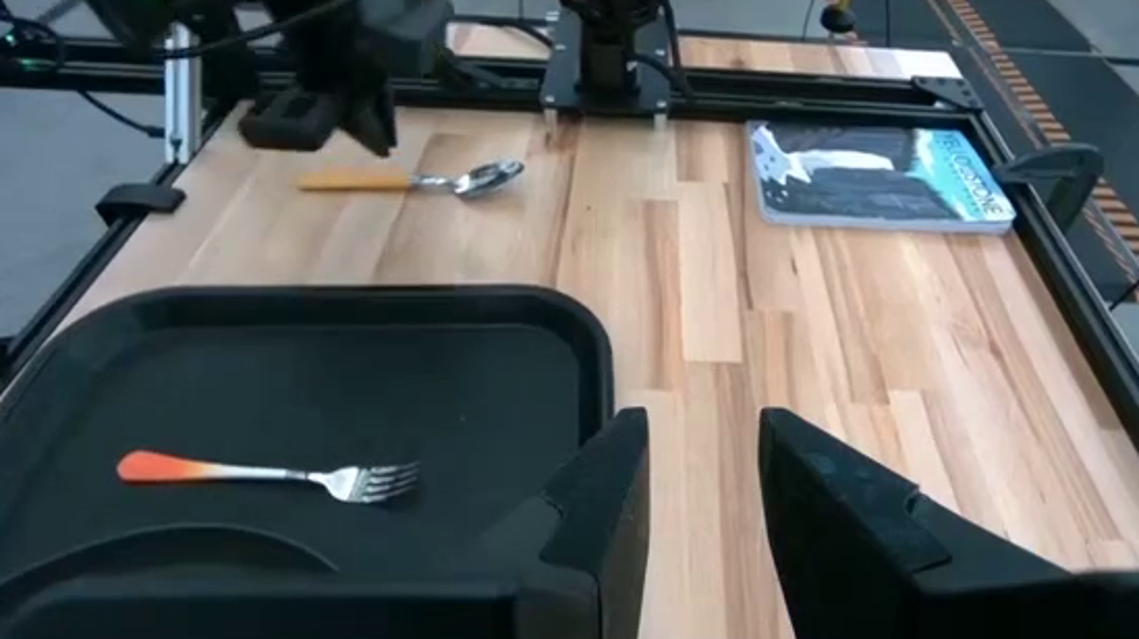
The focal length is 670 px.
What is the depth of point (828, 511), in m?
0.076
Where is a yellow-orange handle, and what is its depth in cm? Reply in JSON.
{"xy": [332, 179], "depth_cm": 57.1}
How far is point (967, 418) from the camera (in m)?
0.444
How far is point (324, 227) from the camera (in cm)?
53.0
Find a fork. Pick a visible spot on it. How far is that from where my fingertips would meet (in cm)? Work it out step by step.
Where the fingertips would meet: pixel (714, 432), depth ≈ 10.9 cm
Fork: pixel (355, 482), depth ≈ 37.7 cm
Forward = object depth − fingertip depth = 37.7 − 10.9 = 26.8 cm
Right of the fingertips ≈ -17.6 cm
Down from the fingertips ≈ 7.4 cm
Total distance = √(forward² + right² + down²) = √(26.8² + (-17.6)² + 7.4²) = 32.9 cm
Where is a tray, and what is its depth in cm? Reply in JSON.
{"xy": [276, 376], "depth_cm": 42.7}
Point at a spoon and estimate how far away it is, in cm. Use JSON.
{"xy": [484, 179], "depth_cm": 56.9}
